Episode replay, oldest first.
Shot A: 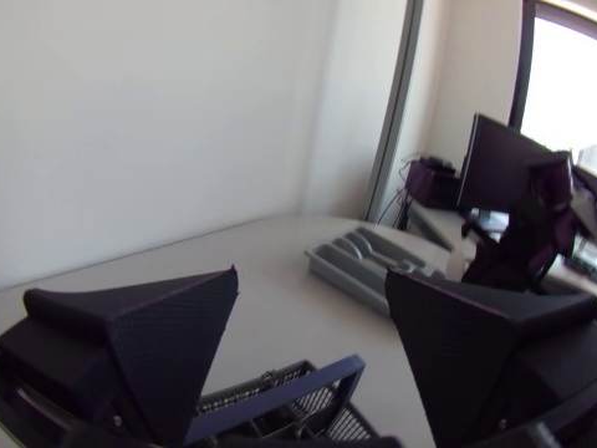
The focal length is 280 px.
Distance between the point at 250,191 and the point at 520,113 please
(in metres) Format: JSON {"value_m": 2.09}
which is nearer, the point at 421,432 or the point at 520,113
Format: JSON {"value": "point at 421,432"}
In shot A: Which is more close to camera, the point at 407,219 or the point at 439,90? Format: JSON {"value": "point at 407,219"}
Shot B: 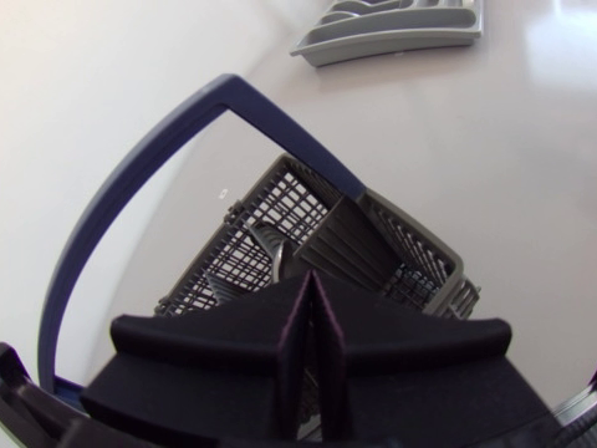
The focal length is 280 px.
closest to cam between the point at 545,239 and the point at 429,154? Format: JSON {"value": "point at 545,239"}
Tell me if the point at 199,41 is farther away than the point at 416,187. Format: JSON {"value": true}
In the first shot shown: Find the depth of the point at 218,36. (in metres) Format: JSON {"value_m": 0.58}
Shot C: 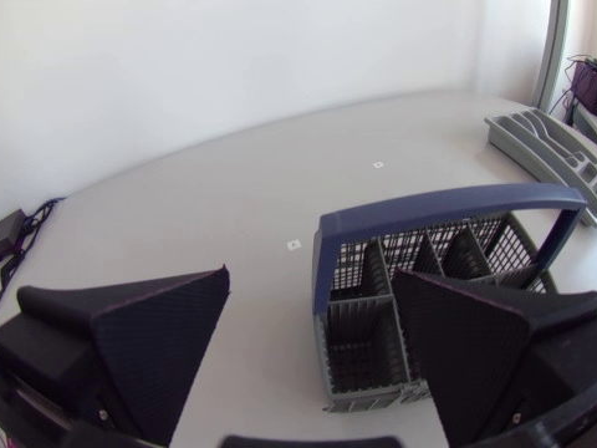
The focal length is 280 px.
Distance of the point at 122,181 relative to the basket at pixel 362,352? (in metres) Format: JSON {"value_m": 0.62}
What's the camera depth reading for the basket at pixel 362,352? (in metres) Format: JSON {"value_m": 0.28}
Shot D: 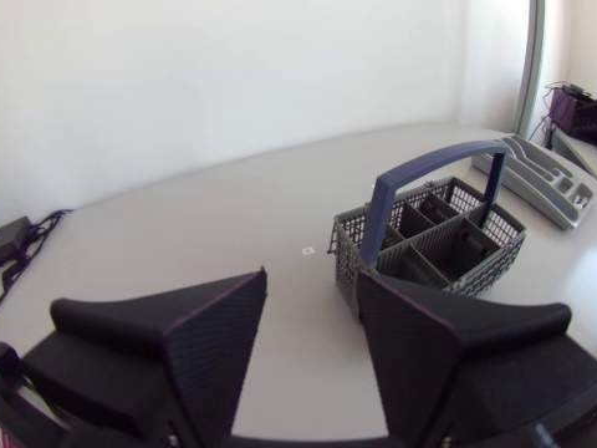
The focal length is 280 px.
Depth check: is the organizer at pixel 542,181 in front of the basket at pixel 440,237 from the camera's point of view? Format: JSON {"value": false}
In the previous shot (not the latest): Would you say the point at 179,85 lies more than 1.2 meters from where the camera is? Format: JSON {"value": false}
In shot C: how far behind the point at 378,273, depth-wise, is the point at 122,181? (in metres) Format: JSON {"value_m": 0.32}
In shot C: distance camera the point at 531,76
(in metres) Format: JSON {"value_m": 0.86}
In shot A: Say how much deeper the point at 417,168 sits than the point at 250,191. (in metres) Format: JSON {"value_m": 0.54}
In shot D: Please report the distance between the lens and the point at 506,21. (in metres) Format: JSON {"value_m": 0.74}
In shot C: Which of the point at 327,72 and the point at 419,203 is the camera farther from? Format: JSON {"value": "point at 327,72"}
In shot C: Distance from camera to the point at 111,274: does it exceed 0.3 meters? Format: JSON {"value": true}
